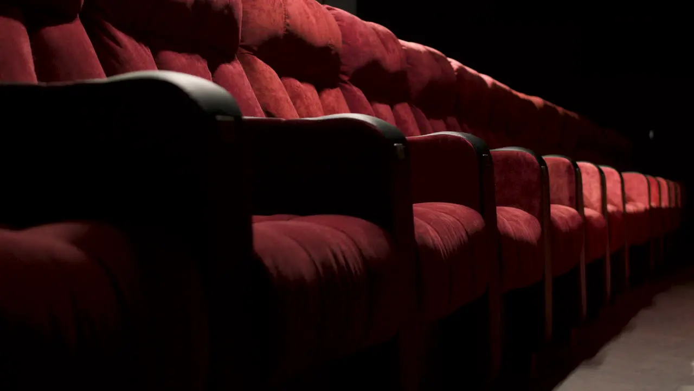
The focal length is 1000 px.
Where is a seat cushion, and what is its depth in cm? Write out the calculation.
Location: (327, 287)
Edges: (322, 215), (331, 358)
Span in the image = √((331 - 322)² + (358 - 215)²) = 143 px
True span ≈ 24.0 cm
Depth = focal length · true span / span in the image = 1000 · 24.0 / 143 = 167.8 cm
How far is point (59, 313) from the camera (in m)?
1.421
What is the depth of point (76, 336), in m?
1.428
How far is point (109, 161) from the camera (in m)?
1.560
